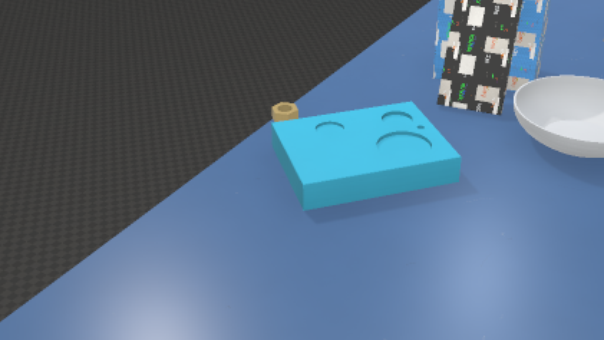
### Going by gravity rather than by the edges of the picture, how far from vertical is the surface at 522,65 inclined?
0°

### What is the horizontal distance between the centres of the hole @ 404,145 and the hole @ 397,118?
2.1 inches

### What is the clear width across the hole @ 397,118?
1.2 inches

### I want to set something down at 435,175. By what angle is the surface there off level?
90°

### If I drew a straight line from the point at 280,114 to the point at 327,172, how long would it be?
5.8 inches

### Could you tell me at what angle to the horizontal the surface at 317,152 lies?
0°

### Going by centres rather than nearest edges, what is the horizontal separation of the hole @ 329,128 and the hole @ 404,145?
3.0 inches

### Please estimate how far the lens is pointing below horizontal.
33°

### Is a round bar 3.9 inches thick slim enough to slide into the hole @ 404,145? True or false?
False

